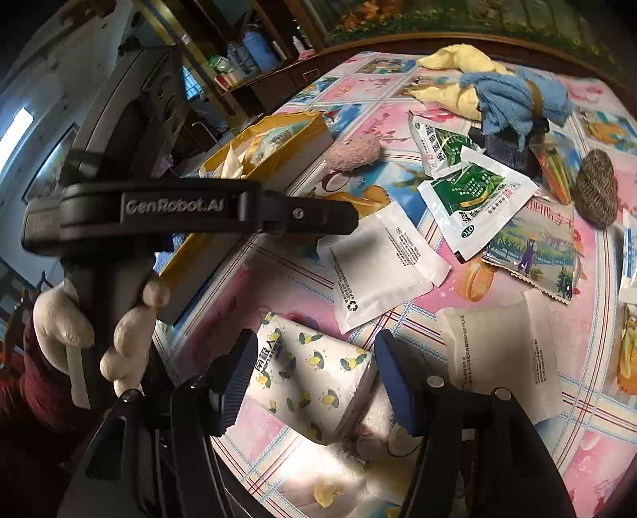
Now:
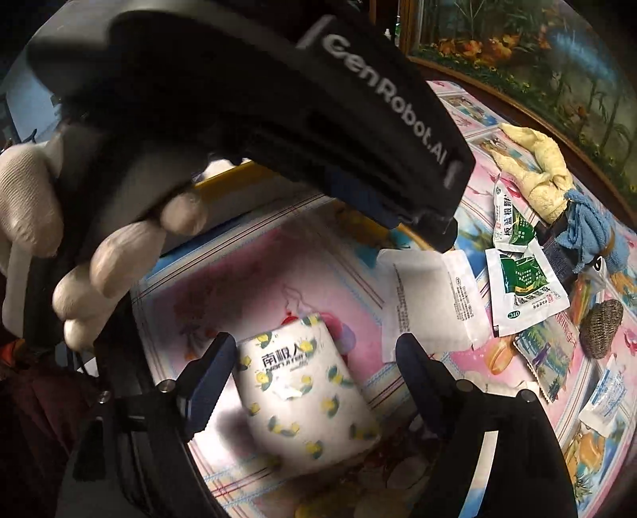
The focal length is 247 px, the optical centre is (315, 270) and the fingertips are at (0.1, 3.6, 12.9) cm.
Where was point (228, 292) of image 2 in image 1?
[222, 330]
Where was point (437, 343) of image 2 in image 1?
[390, 297]
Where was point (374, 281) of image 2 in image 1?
[322, 270]
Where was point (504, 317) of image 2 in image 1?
[459, 239]
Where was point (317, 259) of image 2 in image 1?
[275, 275]
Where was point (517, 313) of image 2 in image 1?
[471, 228]
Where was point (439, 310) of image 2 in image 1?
[380, 266]
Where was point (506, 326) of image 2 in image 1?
[466, 247]
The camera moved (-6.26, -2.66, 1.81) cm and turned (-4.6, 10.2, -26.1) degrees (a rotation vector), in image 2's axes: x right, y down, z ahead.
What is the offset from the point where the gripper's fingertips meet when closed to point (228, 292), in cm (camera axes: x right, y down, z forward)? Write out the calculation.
Match in image 1: (222, 330)
Lens distortion: too large to triangulate
Depth by eye ≈ 15.9 cm
Right of the camera ≈ -5.9 cm
Down from the camera ≈ 1.5 cm
Offset = (right, down, depth) − fingertips = (-5.9, 1.5, 15.9) − (0.1, 3.6, 12.9) = (-6.0, -2.1, 3.0) cm
If I closed now, would that point be between the fingertips? no
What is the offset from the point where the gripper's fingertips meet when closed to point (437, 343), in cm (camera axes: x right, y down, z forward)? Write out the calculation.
Match in image 1: (390, 297)
Lens distortion: too large to triangulate
Depth by eye ≈ 13.7 cm
Right of the camera ≈ 7.7 cm
Down from the camera ≈ 4.6 cm
Offset = (right, down, depth) − fingertips = (7.7, 4.6, 13.7) − (0.1, 3.6, 12.9) = (7.6, 1.0, 0.8) cm
If I closed now, would that point be between the fingertips? no
